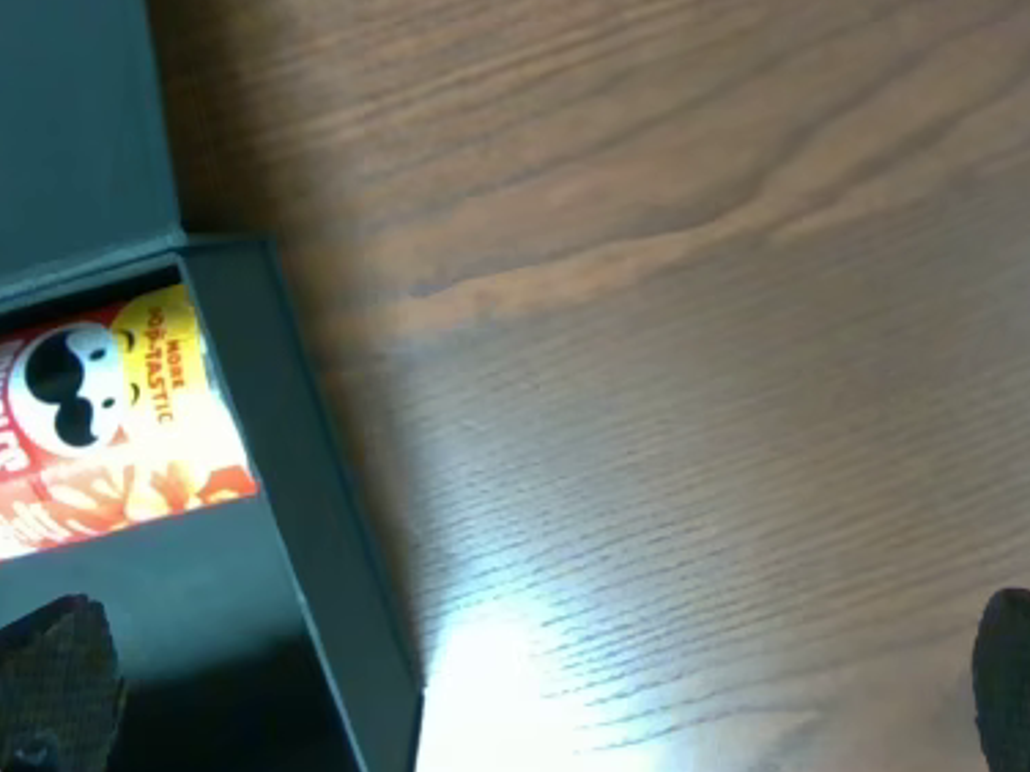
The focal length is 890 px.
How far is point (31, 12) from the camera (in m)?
0.24
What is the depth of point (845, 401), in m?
0.32
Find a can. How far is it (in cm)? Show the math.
Pixel: (56, 436)
Edges: (22, 333), (80, 542)
Size in the image = sqrt((80 - 22)^2 + (542 - 333)^2) = 217 px
True size: about 6.2 cm
Depth = focal length * true size / size in the image = 890 * 6.2 / 217 = 25.4 cm
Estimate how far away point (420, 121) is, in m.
0.30
